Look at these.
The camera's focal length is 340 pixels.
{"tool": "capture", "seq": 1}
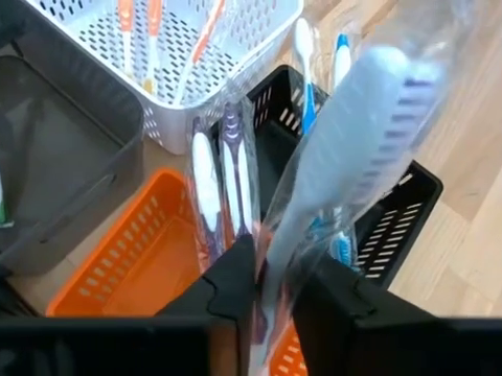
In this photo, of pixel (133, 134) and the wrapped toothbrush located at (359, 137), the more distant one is pixel (133, 134).
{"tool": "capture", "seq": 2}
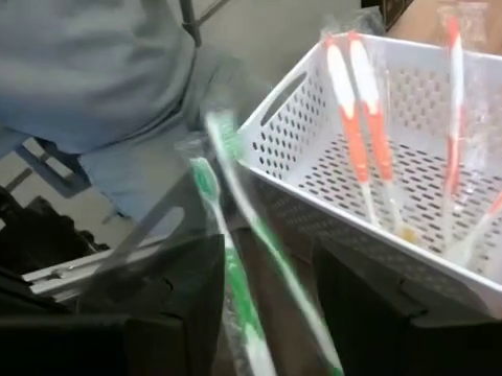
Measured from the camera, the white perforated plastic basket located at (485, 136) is 10.2 in away.
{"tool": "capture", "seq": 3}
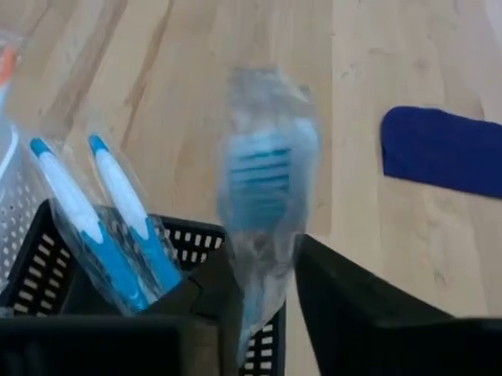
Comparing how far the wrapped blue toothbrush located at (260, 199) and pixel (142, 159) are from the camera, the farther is pixel (142, 159).
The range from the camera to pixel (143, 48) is 13.2 in.
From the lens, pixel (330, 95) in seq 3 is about 14.3 in away.
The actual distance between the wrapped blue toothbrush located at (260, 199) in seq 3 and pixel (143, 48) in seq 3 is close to 12.0 in.
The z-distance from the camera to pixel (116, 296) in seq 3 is 7.7 in.
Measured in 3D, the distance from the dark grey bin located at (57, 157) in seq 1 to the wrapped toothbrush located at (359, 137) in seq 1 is 10.6 in.
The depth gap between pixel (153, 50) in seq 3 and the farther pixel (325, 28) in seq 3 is 2.8 in.
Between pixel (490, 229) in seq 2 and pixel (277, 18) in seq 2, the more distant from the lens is pixel (277, 18) in seq 2.
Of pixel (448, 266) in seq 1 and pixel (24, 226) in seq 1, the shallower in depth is pixel (24, 226) in seq 1.
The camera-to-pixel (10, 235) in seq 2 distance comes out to 14.0 in.
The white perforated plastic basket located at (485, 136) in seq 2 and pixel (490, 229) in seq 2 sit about 2.8 in from each other.
